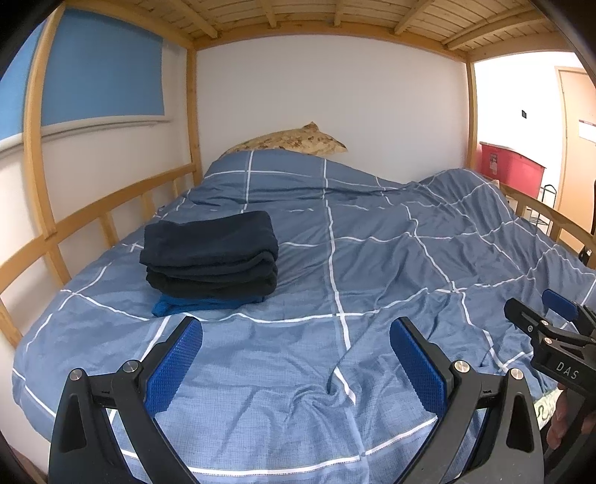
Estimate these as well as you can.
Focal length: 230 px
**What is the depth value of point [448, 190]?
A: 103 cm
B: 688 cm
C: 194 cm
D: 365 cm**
A

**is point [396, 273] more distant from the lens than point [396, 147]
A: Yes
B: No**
B

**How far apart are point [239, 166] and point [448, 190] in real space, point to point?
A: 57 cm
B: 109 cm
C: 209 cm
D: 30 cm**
B

